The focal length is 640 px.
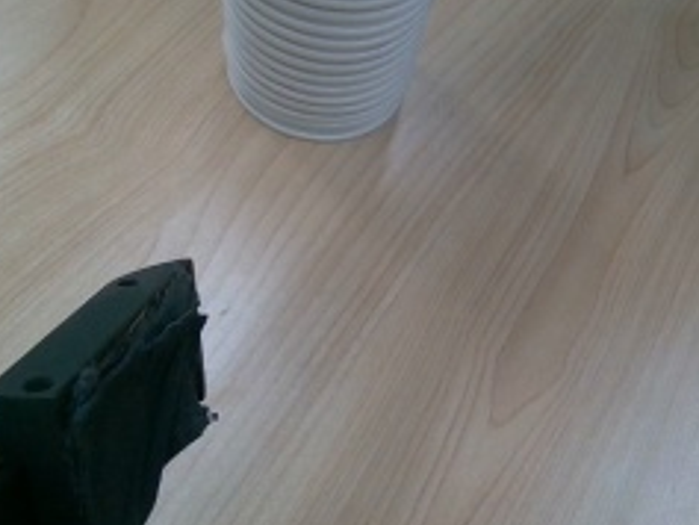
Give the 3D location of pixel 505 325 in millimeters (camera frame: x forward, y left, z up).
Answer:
(224, -56, -23)

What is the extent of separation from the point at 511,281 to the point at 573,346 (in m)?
0.032

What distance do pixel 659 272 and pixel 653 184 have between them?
0.042 m

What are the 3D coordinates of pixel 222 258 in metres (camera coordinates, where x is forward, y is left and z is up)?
(0.223, 0.043, 0.001)

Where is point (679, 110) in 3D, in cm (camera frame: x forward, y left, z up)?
(28.3, -15.0, 6.9)

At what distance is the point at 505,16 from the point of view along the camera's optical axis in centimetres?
29.5

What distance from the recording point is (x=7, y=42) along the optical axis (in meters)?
0.252

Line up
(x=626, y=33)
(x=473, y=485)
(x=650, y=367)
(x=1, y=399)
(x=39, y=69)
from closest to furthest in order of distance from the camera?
(x=1, y=399)
(x=473, y=485)
(x=650, y=367)
(x=39, y=69)
(x=626, y=33)

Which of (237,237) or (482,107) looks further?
(482,107)

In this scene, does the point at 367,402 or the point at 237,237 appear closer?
the point at 367,402

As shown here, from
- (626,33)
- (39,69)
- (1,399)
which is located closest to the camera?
(1,399)

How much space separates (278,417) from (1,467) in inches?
5.42

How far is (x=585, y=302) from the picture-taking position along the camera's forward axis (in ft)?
0.763

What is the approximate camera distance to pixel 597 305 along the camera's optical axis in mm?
233

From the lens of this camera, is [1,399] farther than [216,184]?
No

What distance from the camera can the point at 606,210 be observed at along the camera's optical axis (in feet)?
0.828

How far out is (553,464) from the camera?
0.668ft

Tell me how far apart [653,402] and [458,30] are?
17.7 centimetres

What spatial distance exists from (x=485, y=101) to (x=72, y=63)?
0.535 feet

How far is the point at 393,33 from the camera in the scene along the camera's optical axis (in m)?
0.210

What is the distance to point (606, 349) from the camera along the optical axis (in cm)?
22.5

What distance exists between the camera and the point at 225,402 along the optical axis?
0.200 m

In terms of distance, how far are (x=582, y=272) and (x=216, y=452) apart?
146mm
